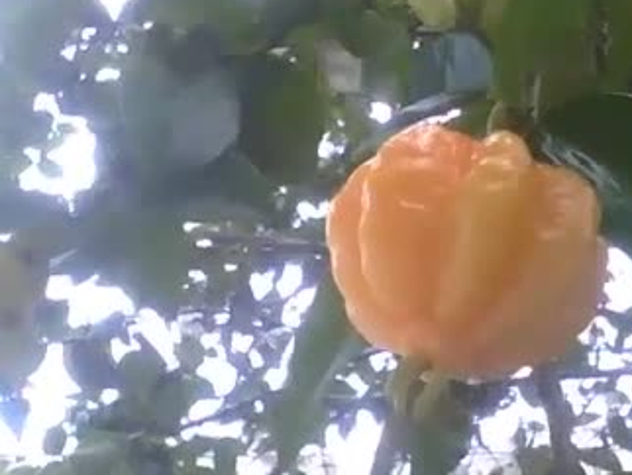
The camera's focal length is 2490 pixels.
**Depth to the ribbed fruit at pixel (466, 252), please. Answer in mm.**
484 mm

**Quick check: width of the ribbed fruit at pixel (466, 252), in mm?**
56 mm

